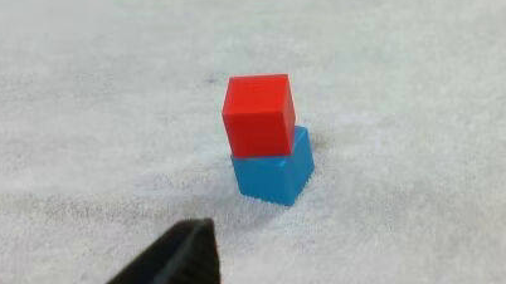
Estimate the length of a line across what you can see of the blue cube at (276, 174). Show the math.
True span ≈ 5.3 cm
Opposite edges: (241, 192), (311, 157)
Span in the image = √((311 - 241)² + (192 - 157)²) = 78 px
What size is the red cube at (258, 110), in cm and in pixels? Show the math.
True span ≈ 5.3 cm
Opposite edges: (256, 75), (261, 155)
Span in the image = √((261 - 256)² + (155 - 75)²) = 80 px
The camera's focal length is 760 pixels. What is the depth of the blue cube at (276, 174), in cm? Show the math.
Depth = focal length · true span / span in the image = 760 · 5.3 / 78 = 51.6 cm
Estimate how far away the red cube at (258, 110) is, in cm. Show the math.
Depth = focal length · true span / span in the image = 760 · 5.3 / 80 = 50.4 cm
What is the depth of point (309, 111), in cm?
59.4
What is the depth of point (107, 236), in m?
0.511
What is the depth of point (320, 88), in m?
0.614
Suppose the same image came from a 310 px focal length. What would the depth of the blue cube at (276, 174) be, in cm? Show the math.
Depth = focal length · true span / span in the image = 310 · 5.3 / 78 = 21.1 cm
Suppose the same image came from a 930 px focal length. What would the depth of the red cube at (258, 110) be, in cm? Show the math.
Depth = focal length · true span / span in the image = 930 · 5.3 / 80 = 61.6 cm
